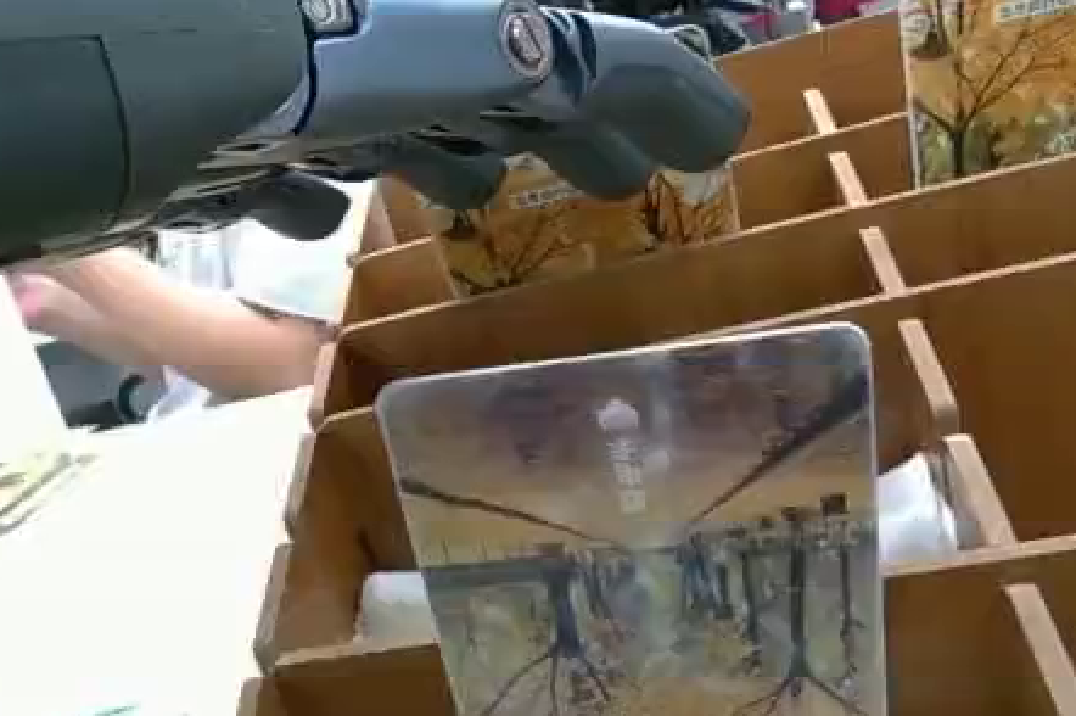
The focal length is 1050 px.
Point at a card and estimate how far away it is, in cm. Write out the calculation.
Location: (641, 480)
Opposite edges: (421, 568), (876, 542)
Apparent span = √((876 - 421)² + (568 - 542)²) = 456 px
True span ≈ 4.9 cm
Distance = focal length · true span / apparent span = 1050 · 4.9 / 456 = 11.3 cm
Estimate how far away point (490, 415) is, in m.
0.110
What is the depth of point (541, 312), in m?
0.181
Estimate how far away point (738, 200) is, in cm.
18.9
